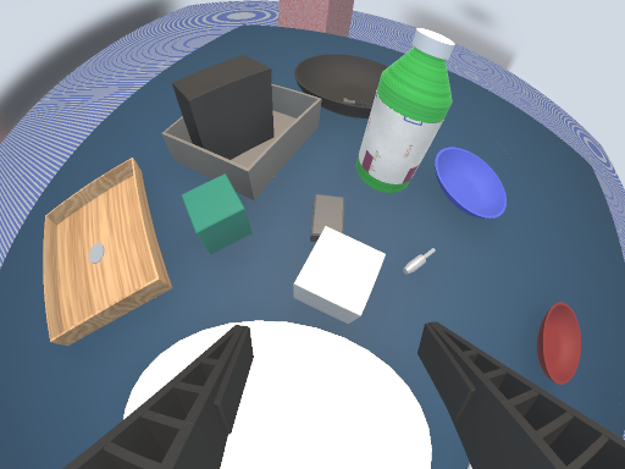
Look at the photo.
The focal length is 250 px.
### If you measured straight from the bottle @ (x=405, y=114) to the tray @ (x=269, y=160) with a ruler, what would you get?
4.9 inches

### If you measured straight from the cube @ (x=216, y=214) to the block @ (x=338, y=275) with a ruler, what would you get?
3.9 inches

### If you measured straight from the point at (x=402, y=104) to the plug @ (x=418, y=261) with a ruler, what would you get?
5.2 inches

### If you measured straight from the box @ (x=227, y=106) to the point at (x=194, y=53) with a ruler, what would you get?
15.6 inches

### If you measured straight from the point at (x=198, y=290) to the point at (x=202, y=92) with a ruler, what would you get?
6.5 inches

### If you measured straight from the point at (x=385, y=365) to the point at (x=510, y=287) with a ruler, what would you get?
6.9 inches

